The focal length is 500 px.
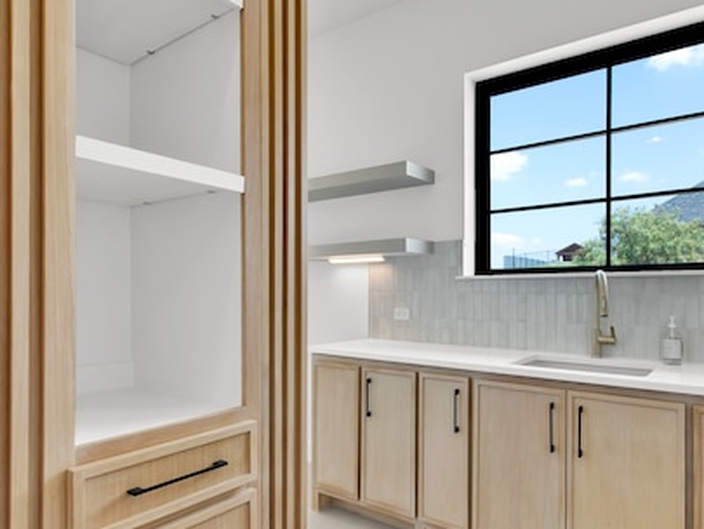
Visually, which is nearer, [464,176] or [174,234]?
[174,234]

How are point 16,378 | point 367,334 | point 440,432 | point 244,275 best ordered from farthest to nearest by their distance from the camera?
point 367,334
point 440,432
point 244,275
point 16,378

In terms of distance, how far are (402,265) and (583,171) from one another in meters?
1.20

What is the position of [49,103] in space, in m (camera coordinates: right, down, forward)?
(-0.46, -0.25, 0.86)

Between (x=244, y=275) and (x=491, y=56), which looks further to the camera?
(x=491, y=56)

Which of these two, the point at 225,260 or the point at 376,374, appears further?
the point at 376,374

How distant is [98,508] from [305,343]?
1.81 ft

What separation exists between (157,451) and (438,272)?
7.43 feet

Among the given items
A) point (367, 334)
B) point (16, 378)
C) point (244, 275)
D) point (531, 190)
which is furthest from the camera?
point (367, 334)

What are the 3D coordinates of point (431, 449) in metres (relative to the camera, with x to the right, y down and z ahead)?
(0.39, 0.90, 2.34)

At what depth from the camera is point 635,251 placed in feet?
7.74

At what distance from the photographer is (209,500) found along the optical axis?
1.03 meters

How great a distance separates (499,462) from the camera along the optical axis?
2.11 m

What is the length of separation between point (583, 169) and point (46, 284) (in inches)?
99.3

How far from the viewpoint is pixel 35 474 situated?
0.80 m

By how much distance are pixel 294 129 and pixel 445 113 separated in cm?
198

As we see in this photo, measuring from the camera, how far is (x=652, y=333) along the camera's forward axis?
221cm

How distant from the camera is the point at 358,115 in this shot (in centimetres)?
348

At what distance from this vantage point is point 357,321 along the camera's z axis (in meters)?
3.46

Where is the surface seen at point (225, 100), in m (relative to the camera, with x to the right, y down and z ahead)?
(-0.28, -0.37, 1.21)

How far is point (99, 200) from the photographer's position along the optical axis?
1360 millimetres

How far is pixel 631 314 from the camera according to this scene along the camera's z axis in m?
2.28

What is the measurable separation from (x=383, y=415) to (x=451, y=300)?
822 mm
